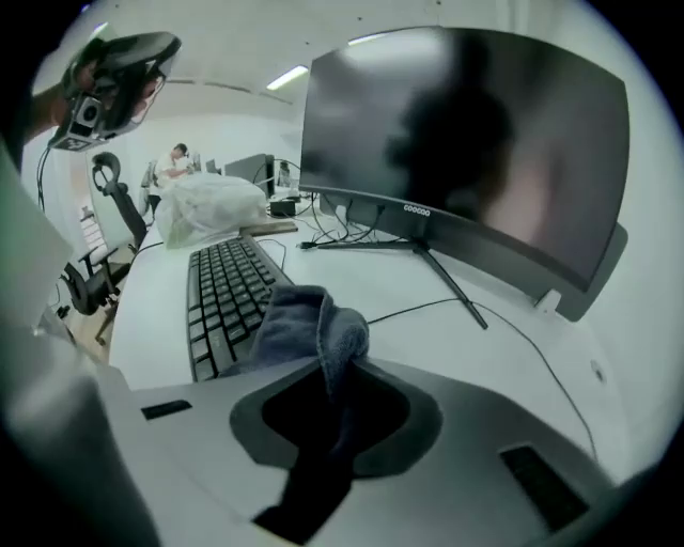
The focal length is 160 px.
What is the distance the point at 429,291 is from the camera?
9.29 inches

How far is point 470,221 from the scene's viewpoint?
19.1cm

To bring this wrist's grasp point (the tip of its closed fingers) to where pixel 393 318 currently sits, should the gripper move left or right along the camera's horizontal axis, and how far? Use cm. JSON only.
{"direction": "right", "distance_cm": 6.9}

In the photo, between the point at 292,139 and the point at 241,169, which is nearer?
the point at 241,169

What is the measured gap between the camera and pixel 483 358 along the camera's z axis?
13.9 centimetres

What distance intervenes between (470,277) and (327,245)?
11.92 inches

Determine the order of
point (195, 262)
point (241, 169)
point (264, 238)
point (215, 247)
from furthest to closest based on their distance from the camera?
point (241, 169) → point (264, 238) → point (215, 247) → point (195, 262)

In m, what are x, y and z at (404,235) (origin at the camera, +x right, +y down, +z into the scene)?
(0.157, -0.104, 0.386)

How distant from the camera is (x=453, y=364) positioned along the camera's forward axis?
0.137 m

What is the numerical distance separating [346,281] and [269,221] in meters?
0.371

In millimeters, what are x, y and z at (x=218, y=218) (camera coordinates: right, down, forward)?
(-305, -145, 330)

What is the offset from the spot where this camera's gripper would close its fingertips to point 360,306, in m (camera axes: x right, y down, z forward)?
(0.030, -0.016, 0.095)

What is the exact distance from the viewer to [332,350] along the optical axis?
0.097 m

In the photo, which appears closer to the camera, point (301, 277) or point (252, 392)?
point (252, 392)

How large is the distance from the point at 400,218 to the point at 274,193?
68.1cm

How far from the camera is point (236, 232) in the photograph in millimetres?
374

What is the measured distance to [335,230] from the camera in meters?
0.428

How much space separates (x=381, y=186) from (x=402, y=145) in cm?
7.6

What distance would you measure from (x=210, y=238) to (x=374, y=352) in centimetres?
43.1

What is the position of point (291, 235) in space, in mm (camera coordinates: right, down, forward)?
(-125, -101, 379)

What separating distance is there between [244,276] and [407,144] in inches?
12.12

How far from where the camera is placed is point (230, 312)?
0.146 m

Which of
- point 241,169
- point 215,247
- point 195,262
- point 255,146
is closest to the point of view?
point 195,262

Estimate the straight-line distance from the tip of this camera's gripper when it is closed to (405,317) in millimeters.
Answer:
120

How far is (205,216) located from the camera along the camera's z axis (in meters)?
0.309

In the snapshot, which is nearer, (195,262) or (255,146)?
(195,262)

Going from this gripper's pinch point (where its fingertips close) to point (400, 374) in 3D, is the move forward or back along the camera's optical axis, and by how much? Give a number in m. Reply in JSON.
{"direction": "back", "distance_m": 0.032}
